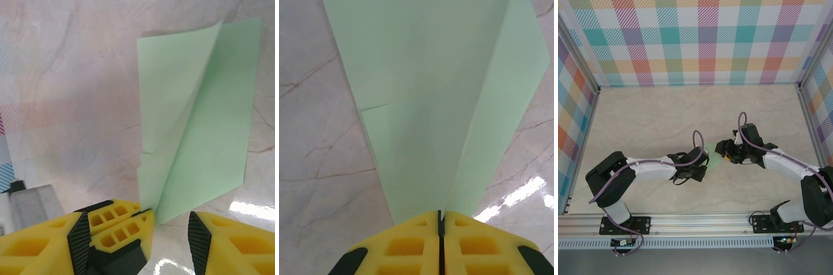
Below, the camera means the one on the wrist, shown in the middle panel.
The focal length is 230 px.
What distance along the pointing axis separates the jaws from the green paper at (425, 115), in cm? About 2.7 centimeters, forward only.
how much do we translate the arm in the plane at right angles to the fingers to target the green paper at (425, 115)
Report lengths in cm. It needs 0.7 centimeters to the left and 3.7 centimeters up.
